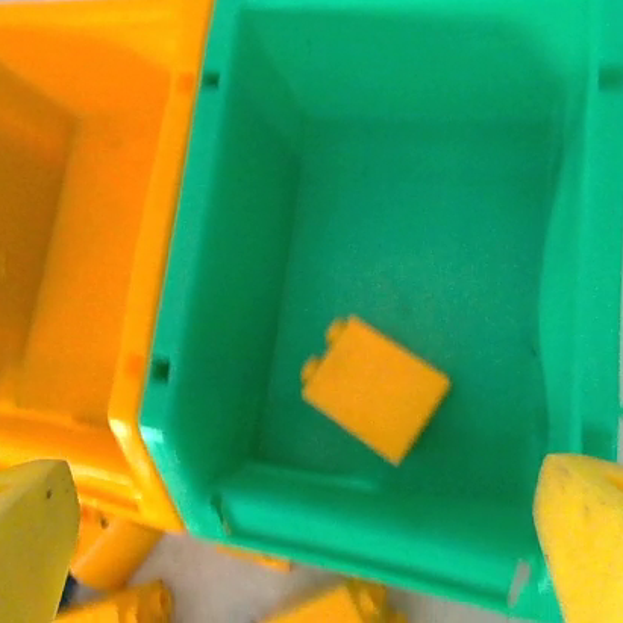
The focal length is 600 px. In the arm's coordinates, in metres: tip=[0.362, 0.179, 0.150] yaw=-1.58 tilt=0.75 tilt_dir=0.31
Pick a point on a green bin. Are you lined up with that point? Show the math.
Green bin: at (408, 172)
Where the gripper would land if lowered vertically: (394, 450)
Error right in the picture ≈ 0.007 m
Error up in the picture ≈ 0.105 m
Picture right, in the arm's axes = (cos(yaw), sin(yaw)) = (cos(-1.58), sin(-1.58)) = (-0.009, -1.000)
Picture up, in the arm's axes = (-sin(yaw), cos(yaw)) = (1.000, -0.009)
Move = error right * picture right + error up * picture up = 0.007 * (-0.009, -1.000) + 0.105 * (1.000, -0.009) = (0.105, -0.008) m
Goal = tip + move = (0.362, 0.179) + (0.105, -0.008) = (0.467, 0.171) m
Distance to move = sqrt(0.105^2 + (-0.008)^2) = 0.105 m
Lined up (within 0.02 m)? 0.105 >= 0.02, so no
